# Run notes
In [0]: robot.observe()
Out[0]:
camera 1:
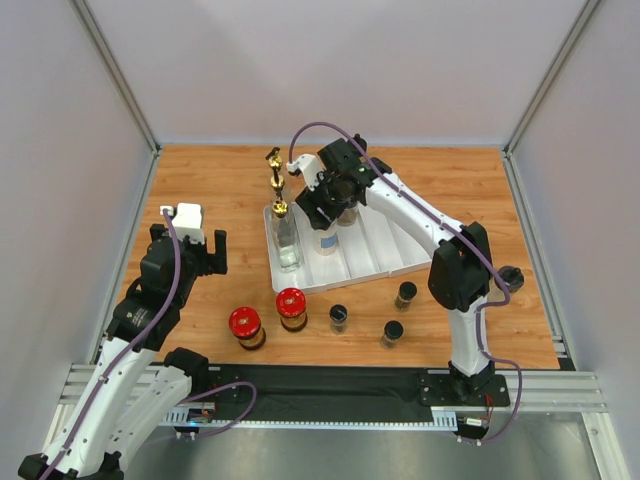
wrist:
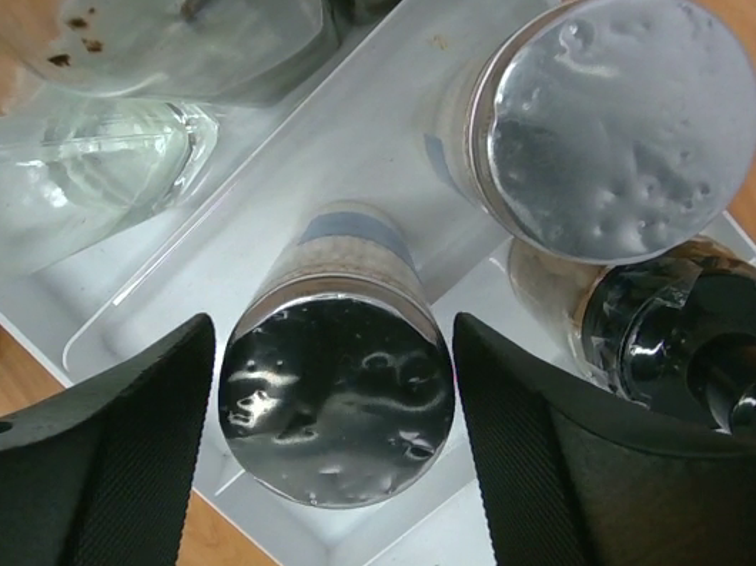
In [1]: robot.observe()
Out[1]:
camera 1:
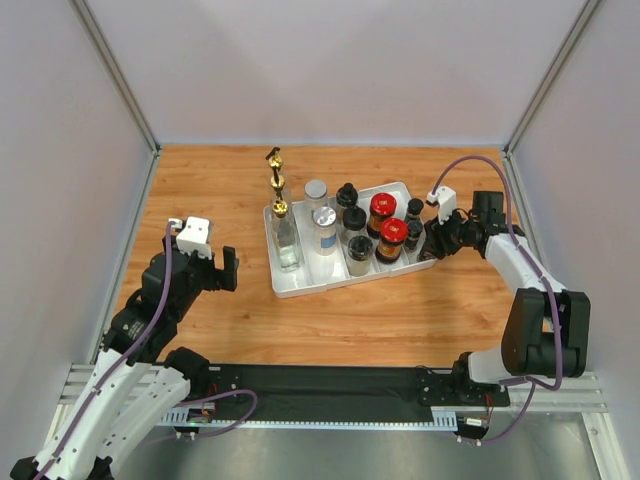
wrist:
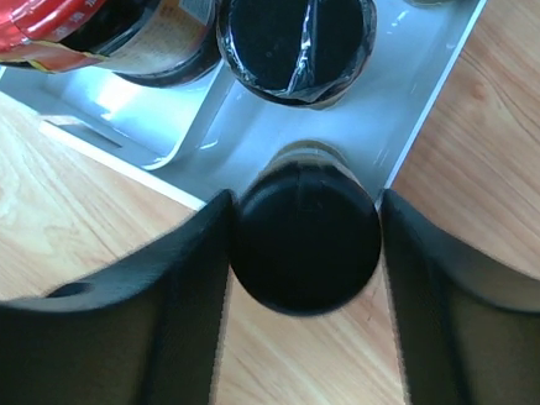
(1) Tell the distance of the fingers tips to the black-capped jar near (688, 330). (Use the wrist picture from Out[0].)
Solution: 10.2cm
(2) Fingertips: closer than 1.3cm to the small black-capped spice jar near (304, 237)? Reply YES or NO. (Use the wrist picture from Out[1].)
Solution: NO
